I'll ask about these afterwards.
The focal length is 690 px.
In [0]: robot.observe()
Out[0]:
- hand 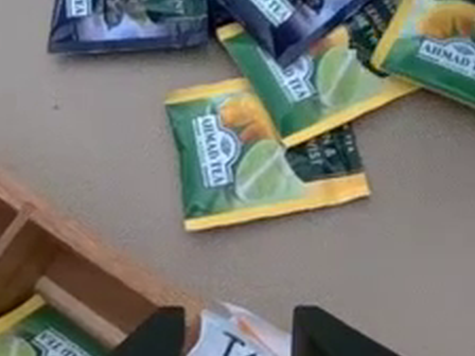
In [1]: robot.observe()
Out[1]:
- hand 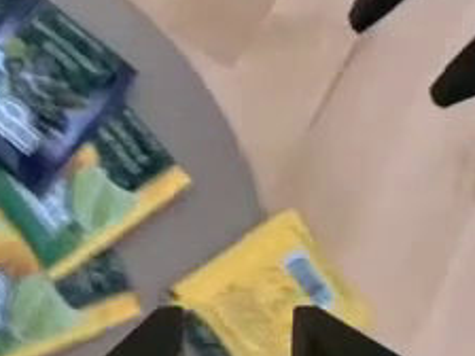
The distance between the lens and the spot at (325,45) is 35.6 cm.
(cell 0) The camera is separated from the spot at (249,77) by 29.9 cm.
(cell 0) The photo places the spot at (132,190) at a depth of 29.6 cm.
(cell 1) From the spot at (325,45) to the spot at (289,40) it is 1.9 cm.
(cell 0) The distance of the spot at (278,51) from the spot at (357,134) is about 4.8 cm.
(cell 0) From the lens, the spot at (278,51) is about 29.8 cm away.
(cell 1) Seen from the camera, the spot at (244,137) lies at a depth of 32.9 cm.
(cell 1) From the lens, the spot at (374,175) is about 34.1 cm away.
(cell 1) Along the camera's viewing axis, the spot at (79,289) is 28.0 cm out.
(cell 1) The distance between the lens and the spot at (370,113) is 35.1 cm.
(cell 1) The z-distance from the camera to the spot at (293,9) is 35.8 cm.
